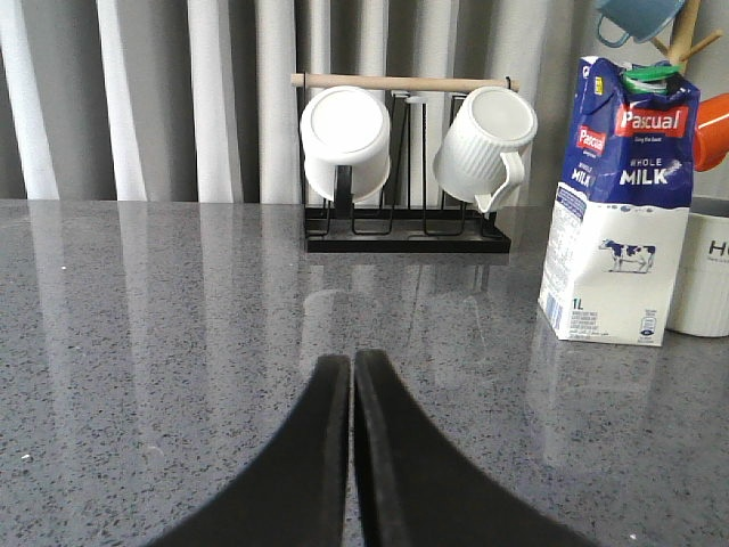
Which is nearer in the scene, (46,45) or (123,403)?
(123,403)

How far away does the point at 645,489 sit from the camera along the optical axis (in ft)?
0.92

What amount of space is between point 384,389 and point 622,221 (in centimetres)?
34.1

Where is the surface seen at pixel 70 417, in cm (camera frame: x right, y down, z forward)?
(-16.7, 9.5, 31.8)

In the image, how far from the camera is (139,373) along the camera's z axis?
36.3 cm

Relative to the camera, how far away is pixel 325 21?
2.282 feet

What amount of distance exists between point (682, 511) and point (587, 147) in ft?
0.81

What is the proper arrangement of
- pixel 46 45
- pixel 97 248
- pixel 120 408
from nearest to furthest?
pixel 120 408 < pixel 97 248 < pixel 46 45

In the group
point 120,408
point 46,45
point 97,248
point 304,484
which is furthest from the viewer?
point 46,45

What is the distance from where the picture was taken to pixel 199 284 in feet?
1.64

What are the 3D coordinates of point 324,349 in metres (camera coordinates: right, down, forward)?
(-0.030, 0.072, 0.400)

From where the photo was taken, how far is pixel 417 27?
28.63 inches

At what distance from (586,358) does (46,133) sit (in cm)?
67.5

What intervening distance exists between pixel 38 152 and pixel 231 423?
571mm

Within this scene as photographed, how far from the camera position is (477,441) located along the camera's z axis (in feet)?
1.02

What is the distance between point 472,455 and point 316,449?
24.4cm

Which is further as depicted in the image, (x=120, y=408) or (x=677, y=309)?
(x=677, y=309)

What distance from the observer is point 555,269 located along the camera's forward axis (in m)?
0.45

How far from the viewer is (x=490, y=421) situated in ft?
1.07

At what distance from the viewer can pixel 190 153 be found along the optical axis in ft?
2.54

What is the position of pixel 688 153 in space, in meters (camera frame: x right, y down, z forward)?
(0.214, -0.063, 0.373)

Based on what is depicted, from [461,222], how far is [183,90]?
0.41 meters

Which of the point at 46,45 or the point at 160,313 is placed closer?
the point at 160,313
